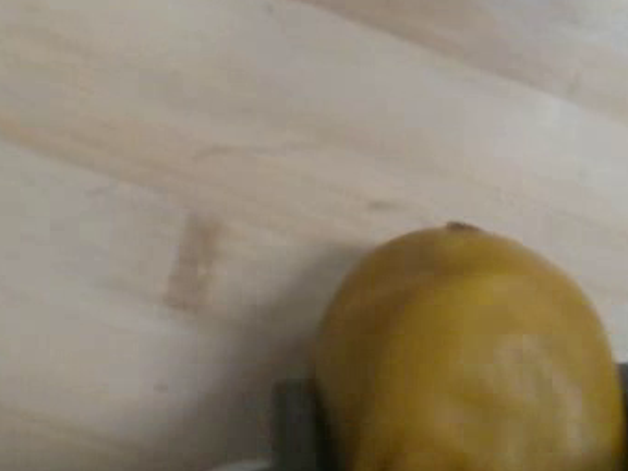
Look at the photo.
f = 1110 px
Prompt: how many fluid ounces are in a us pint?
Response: 16 fluid ounces

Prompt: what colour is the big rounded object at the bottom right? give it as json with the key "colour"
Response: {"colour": "yellow-orange"}

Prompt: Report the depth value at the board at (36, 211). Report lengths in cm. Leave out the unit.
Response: 21.3

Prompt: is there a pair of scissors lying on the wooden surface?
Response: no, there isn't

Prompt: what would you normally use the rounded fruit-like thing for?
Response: eating

